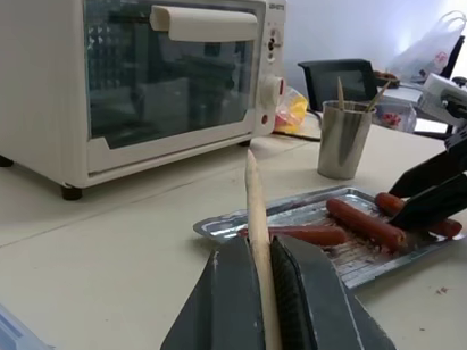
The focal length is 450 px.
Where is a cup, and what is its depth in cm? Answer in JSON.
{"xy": [344, 130], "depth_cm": 53.6}
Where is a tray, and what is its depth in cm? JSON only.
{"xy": [359, 261], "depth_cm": 34.9}
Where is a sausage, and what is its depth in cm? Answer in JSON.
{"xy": [357, 221], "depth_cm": 39.0}
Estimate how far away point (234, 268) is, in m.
0.08
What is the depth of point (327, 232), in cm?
36.1
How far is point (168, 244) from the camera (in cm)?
35.4
